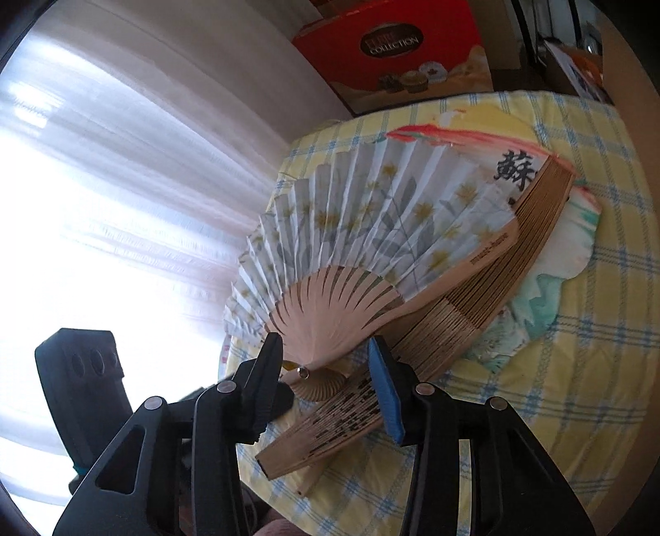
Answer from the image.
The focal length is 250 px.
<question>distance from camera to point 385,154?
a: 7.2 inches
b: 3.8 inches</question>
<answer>a</answer>
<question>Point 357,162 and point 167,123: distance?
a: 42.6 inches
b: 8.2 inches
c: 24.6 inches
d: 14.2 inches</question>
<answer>b</answer>
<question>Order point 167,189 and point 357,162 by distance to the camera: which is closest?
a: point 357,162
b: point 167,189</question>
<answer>a</answer>
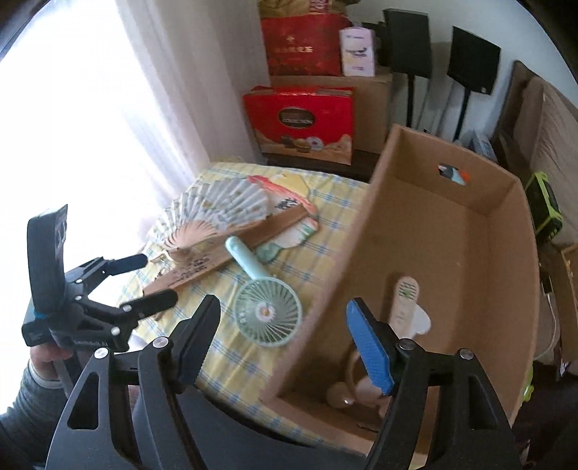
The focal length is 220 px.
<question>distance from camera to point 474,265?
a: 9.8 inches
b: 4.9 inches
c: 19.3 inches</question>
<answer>a</answer>
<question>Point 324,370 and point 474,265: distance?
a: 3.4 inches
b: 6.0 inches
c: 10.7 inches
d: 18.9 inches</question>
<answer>c</answer>
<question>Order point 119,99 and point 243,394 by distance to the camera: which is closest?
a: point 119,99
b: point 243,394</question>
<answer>b</answer>
